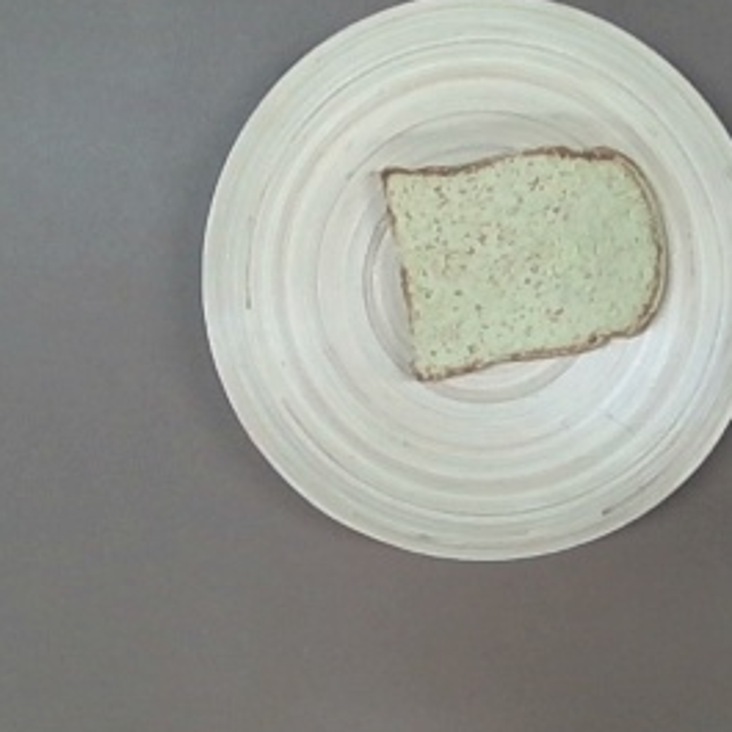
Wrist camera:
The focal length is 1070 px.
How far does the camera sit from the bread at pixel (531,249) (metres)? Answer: About 0.575 metres from the camera.
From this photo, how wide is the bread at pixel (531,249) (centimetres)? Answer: It's about 14.0 centimetres across.
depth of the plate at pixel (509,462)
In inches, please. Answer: It's 23.9 inches away.
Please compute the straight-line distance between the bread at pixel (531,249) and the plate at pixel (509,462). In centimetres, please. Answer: Straight line: 12.0 centimetres.
